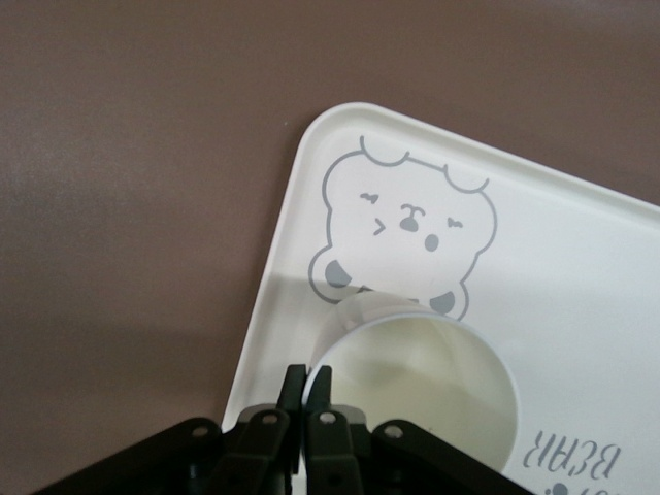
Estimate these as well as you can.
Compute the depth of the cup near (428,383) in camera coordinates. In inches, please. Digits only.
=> 8.1
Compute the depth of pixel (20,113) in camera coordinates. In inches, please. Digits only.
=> 7.4
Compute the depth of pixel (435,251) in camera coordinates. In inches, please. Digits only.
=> 8.8
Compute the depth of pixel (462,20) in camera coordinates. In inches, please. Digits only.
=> 8.9
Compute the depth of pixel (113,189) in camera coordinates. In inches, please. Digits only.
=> 7.7
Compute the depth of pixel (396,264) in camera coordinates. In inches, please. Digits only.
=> 8.7
